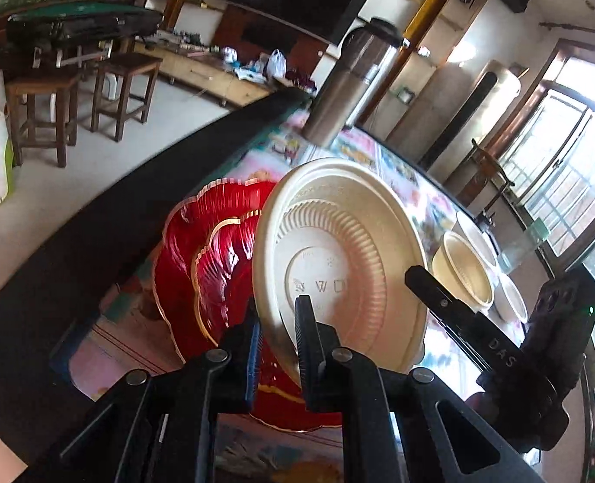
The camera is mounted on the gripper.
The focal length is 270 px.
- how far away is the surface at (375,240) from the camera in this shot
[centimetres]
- Around 19.4 cm.
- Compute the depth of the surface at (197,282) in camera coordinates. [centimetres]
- Around 15.1 cm.
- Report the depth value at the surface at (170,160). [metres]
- Around 0.252 m.
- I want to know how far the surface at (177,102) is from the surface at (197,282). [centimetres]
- Around 213.7 cm.
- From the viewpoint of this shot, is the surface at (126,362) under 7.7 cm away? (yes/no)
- No.
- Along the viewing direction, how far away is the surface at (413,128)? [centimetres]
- Around 216.4 cm.
